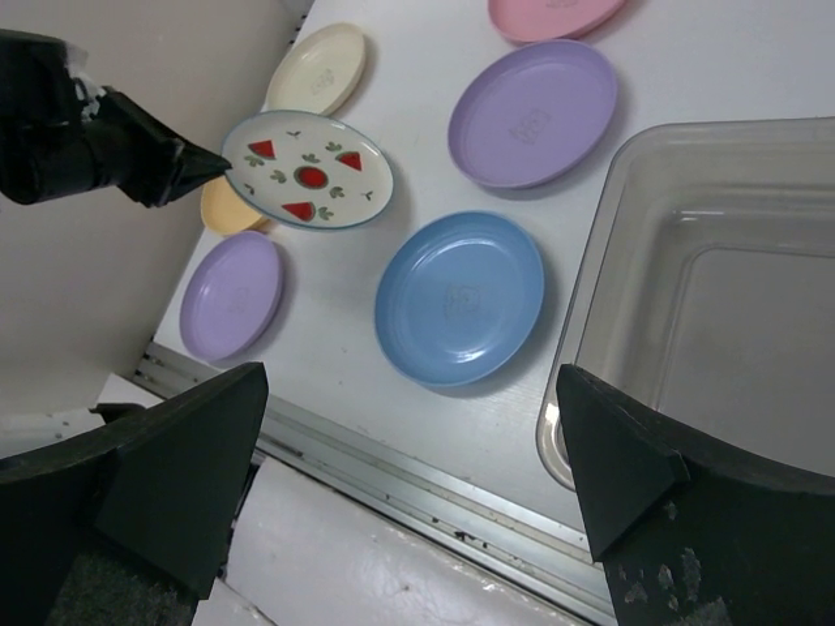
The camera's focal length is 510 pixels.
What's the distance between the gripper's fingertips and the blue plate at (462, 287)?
419 mm

